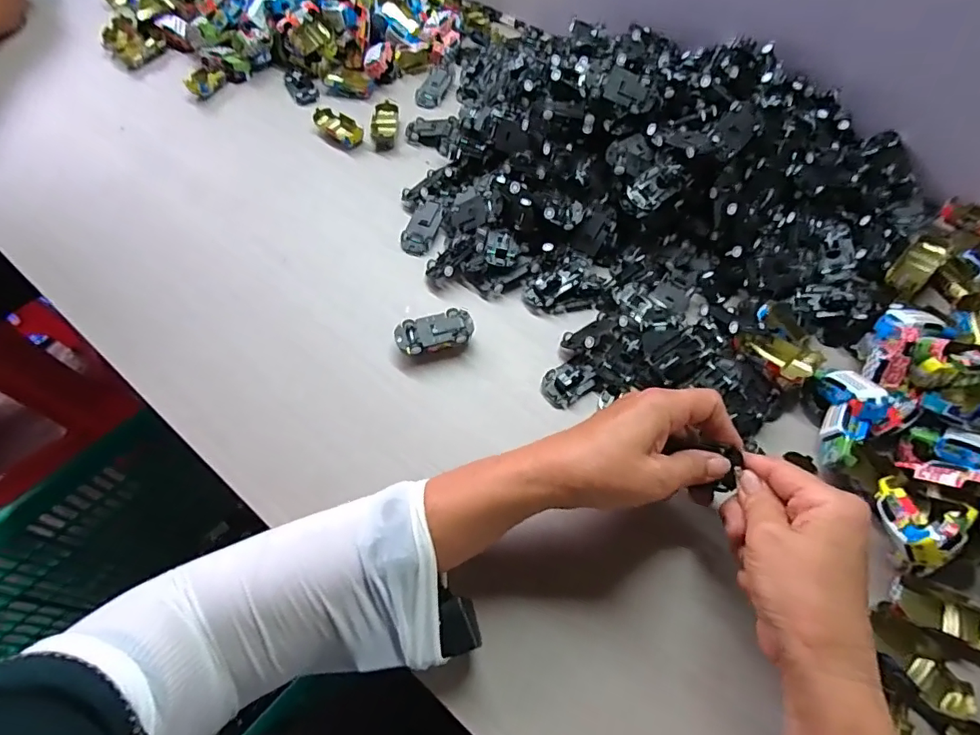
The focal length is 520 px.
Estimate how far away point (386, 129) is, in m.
0.569
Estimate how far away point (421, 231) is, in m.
0.493
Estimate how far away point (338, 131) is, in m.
0.571
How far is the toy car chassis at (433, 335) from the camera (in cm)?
42.9
